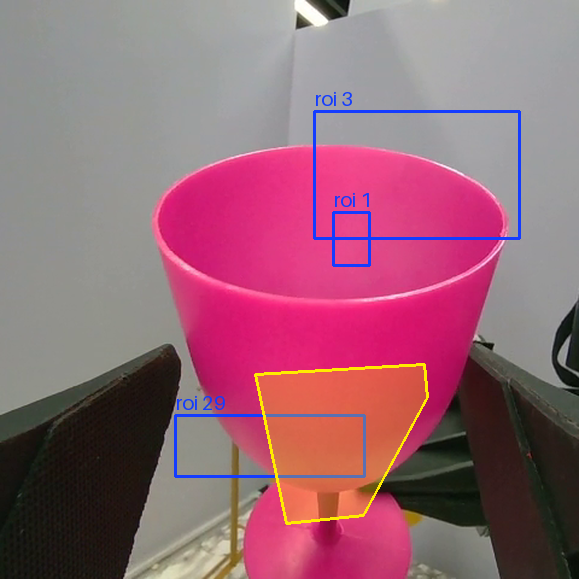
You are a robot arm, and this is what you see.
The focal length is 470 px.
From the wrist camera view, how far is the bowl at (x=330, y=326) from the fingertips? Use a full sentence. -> From the end effector fingertips to the bowl at (x=330, y=326) it is 6.3 centimetres.
